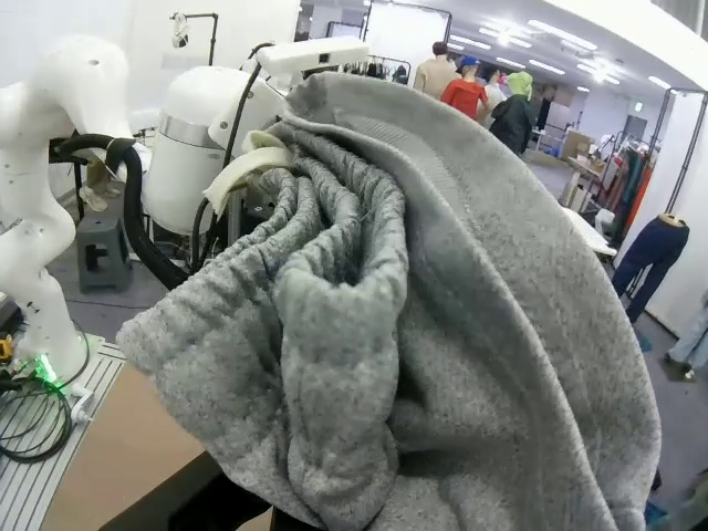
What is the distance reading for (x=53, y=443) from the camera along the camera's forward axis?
62.6 cm

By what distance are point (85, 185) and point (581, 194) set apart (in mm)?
5031

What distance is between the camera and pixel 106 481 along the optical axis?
49.3 centimetres

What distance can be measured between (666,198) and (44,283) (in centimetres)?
398.5

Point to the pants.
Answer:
(365, 288)

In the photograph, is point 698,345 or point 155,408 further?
point 698,345

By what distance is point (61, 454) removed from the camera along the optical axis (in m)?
0.618

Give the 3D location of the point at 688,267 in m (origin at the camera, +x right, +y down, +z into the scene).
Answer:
(2.733, -0.081, 2.463)

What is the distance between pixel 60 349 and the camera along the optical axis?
2.436 ft

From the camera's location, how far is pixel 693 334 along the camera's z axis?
2.148m

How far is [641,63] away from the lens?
3.419 meters

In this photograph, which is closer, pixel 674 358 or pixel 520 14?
pixel 674 358

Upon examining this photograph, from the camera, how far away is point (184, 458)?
0.574m

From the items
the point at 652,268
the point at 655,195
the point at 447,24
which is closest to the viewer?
the point at 652,268

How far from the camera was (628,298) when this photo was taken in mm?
2896

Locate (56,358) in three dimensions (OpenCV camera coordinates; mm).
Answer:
(-692, 190, 738)

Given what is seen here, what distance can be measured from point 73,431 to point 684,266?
3.839 m

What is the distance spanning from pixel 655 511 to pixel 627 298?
2097 millimetres
